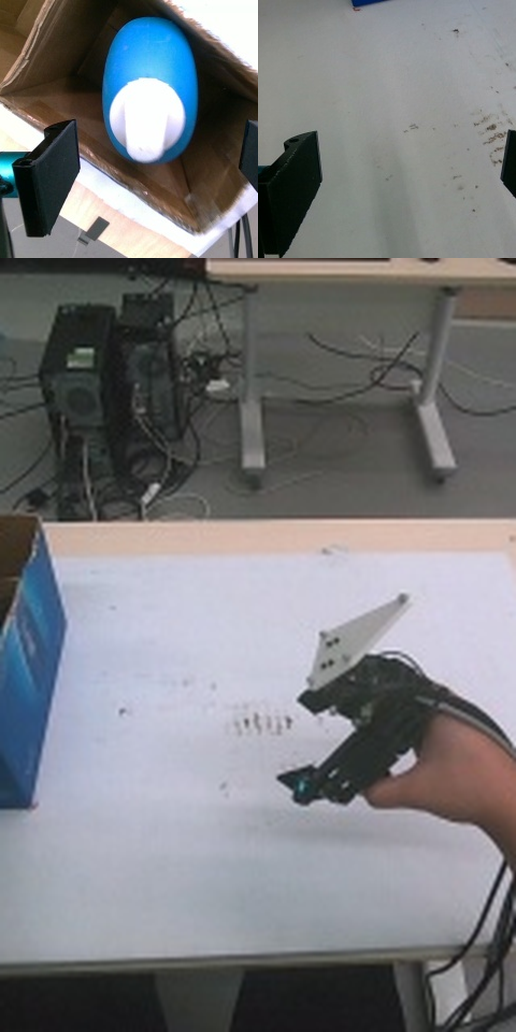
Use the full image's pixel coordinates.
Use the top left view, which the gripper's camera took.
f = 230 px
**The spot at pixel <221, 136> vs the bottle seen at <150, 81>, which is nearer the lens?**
The nearer one is the bottle seen at <150, 81>.

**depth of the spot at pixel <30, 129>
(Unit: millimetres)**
334 millimetres from the camera.

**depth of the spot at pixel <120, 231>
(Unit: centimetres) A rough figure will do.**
It's 38 centimetres away.

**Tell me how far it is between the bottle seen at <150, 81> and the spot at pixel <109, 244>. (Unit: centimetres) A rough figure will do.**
I get 37 centimetres.

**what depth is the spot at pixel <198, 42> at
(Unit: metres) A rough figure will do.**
I'd estimate 0.14 metres.

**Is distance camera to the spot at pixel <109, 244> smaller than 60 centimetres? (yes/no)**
yes

